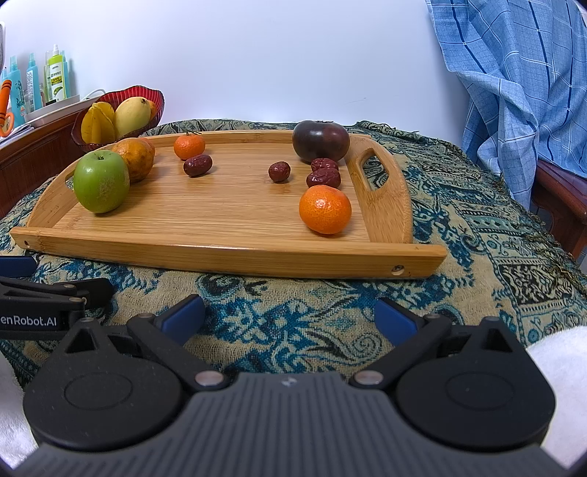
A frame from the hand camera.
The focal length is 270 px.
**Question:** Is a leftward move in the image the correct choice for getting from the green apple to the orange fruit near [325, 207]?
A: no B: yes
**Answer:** A

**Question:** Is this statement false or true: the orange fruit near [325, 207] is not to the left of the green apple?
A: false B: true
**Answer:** B

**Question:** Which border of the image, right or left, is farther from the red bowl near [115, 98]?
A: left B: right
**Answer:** B

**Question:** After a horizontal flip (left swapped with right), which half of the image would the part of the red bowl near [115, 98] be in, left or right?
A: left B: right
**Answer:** B

